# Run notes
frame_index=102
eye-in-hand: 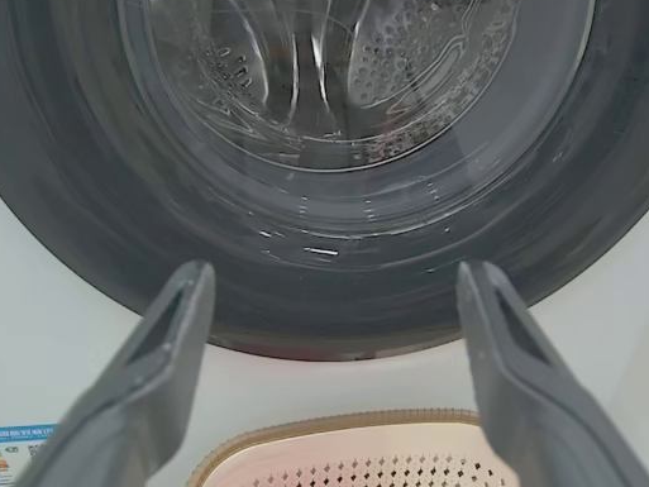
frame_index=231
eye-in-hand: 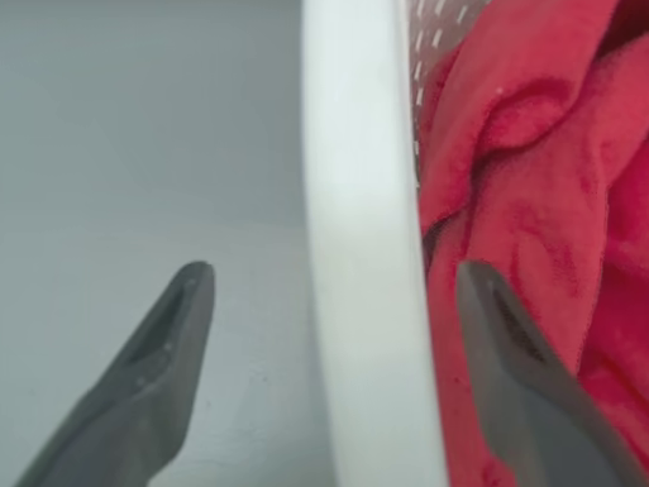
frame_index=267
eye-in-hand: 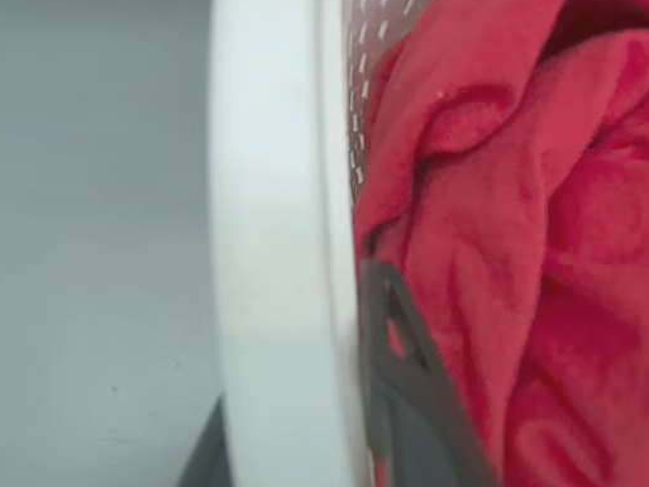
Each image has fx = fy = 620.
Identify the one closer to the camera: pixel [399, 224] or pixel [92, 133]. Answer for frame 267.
Pixel [399, 224]
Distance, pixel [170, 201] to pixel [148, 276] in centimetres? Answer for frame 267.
2.8cm
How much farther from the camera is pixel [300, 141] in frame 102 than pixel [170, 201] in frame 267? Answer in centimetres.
24.6cm
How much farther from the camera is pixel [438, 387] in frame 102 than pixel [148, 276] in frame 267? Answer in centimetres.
36.5cm
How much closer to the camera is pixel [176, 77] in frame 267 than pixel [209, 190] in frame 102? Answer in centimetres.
20.6cm
